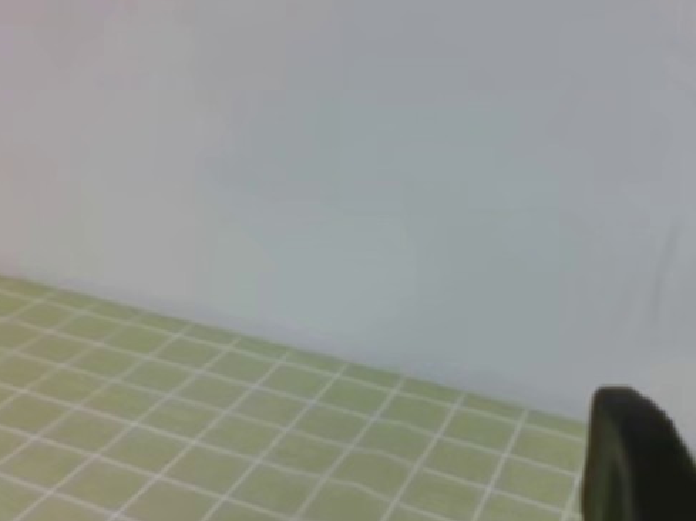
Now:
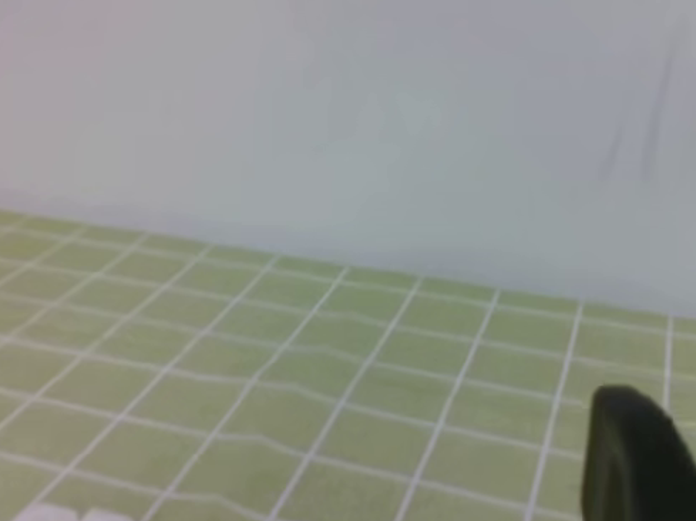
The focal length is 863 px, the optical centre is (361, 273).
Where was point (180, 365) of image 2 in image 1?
[267, 458]
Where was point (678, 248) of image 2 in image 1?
[673, 391]
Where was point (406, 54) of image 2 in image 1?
[461, 220]
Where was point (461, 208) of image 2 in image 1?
[498, 341]
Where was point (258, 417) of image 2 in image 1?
[328, 508]
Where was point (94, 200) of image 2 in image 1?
[197, 304]
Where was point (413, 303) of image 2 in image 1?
[454, 417]
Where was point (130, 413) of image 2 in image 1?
[230, 497]
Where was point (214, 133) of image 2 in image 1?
[301, 262]
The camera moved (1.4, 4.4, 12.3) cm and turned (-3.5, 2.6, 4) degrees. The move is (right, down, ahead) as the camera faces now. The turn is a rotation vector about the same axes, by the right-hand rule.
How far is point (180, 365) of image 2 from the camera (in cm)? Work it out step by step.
Same point in image 1: (267, 458)
Lens distortion: small
Without the rotation = (267, 458) rotated by (3.5, -2.6, -4) degrees = (240, 412)
Parallax in x = 240 - 180 = 60 px
Pixels from centre = 240 - 361 = -121 px
Depth = (focal length * move right - pixels from centre * move ahead) / parallax = (863 * 1.4 - (-121) * 12.3) / 60 = (1208.2 - (-1488.3)) / 60 = 2696.5 / 60 = 44.9 cm
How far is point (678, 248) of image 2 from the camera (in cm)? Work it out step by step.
Same point in image 1: (673, 391)
Lens distortion: small
Without the rotation = (673, 391) rotated by (3.5, -2.6, -4) degrees = (633, 316)
Parallax in y = 316 - 248 = 68 px
Pixels from centre = 316 - 273 = 43 px
Depth = (focal length * move down - pixels from centre * move ahead) / parallax = (863 * 4.4 - 43 * 12.3) / 68 = (3797.2 - 528.9) / 68 = 3268.3 / 68 = 48.1 cm
